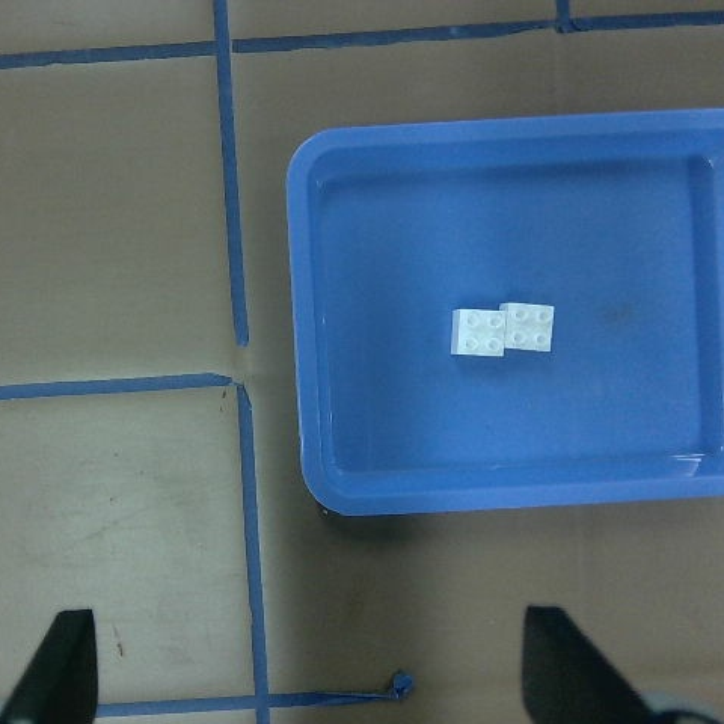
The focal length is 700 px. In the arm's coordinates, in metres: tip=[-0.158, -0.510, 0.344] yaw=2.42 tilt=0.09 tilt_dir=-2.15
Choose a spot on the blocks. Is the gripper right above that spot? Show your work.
Blocks: at (504, 331)
Going straight down, the gripper lands at: (282, 432)
Gap right in the picture ≈ 0.157 m
Gap up in the picture ≈ 0.073 m
Picture right, in the arm's axes = (cos(yaw), sin(yaw)) = (cos(2.42), sin(2.42)) = (-0.751, 0.661)
Picture up, in the arm's axes = (-sin(yaw), cos(yaw)) = (-0.661, -0.751)
Move = gap right × picture right + gap up × picture up = 0.157 × (-0.751, 0.661) + 0.073 × (-0.661, -0.751) = (-0.166, 0.049) m
Goal = tip + move = (-0.158, -0.510) + (-0.166, 0.049) = (-0.324, -0.461) m
Distance to move = √((-0.166)² + 0.049²) = 0.173 m
Lined up (within 0.02 m)? 0.173 ≥ 0.02, so no
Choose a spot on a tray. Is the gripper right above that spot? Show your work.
Tray: at (305, 300)
Going straight down, the gripper lands at: (282, 432)
Gap right in the picture ≈ 0.017 m
Gap up in the picture ≈ 0.095 m
Picture right, in the arm's axes = (cos(yaw), sin(yaw)) = (cos(2.42), sin(2.42)) = (-0.751, 0.661)
Picture up, in the arm's axes = (-sin(yaw), cos(yaw)) = (-0.661, -0.751)
Move = gap right × picture right + gap up × picture up = 0.017 × (-0.751, 0.661) + 0.095 × (-0.661, -0.751) = (-0.076, -0.060) m
Goal = tip + move = (-0.158, -0.510) + (-0.076, -0.060) = (-0.234, -0.570) m
Distance to move = √((-0.076)² + (-0.060)²) = 0.097 m
Lined up (within 0.02 m)? 0.097 ≥ 0.02, so no
